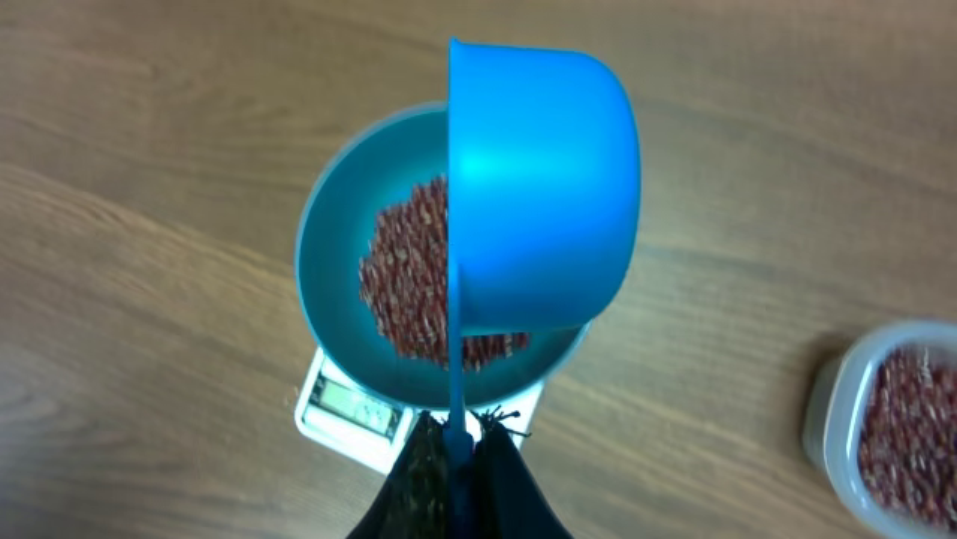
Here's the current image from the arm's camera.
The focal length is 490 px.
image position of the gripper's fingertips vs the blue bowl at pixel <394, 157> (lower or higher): lower
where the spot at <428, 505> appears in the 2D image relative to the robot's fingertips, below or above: below
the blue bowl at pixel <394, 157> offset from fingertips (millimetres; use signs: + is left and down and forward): +52, -7, +233
